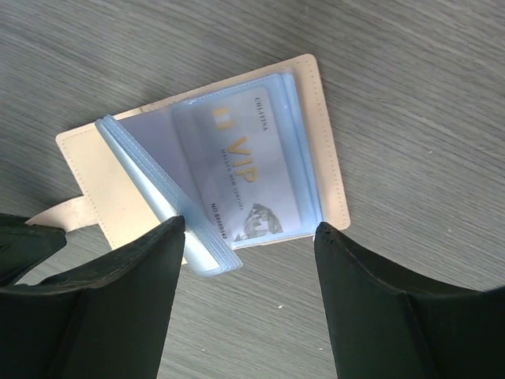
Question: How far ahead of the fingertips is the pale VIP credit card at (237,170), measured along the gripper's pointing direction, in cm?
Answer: Roughly 4.4 centimetres

